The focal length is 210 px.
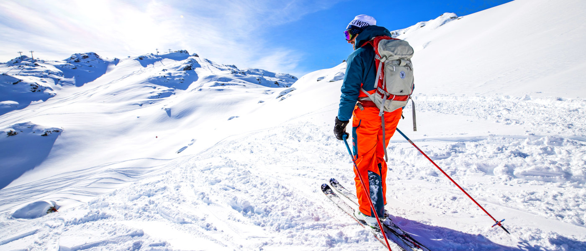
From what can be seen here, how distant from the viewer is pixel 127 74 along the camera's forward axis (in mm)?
65562

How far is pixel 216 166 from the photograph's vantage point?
4.93 meters

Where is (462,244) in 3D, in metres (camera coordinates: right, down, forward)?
(1.73, 1.21, 2.15)

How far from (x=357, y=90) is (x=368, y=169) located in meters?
0.91

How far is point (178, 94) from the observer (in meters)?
43.1

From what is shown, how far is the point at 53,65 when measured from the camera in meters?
72.0

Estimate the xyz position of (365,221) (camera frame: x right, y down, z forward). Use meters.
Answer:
(0.84, 1.12, 2.45)

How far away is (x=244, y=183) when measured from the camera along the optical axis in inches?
151

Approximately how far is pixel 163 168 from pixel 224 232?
799 centimetres

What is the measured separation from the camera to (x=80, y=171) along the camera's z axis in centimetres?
1351

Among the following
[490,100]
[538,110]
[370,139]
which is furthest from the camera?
[490,100]

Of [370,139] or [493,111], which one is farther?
[493,111]

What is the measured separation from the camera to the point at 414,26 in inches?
2037

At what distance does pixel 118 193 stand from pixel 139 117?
27472mm

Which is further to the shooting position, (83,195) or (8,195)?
(8,195)

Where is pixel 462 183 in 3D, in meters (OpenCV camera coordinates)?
(2.63, 0.89, 3.27)

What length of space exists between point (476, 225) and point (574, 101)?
574cm

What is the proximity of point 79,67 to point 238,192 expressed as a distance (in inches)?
4051

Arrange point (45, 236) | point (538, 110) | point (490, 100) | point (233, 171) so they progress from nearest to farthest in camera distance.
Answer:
point (45, 236) → point (233, 171) → point (538, 110) → point (490, 100)

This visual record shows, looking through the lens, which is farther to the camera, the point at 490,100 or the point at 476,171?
the point at 490,100

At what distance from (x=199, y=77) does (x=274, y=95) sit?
1534 inches

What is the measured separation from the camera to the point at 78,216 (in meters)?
3.25

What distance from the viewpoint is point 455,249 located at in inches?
82.6
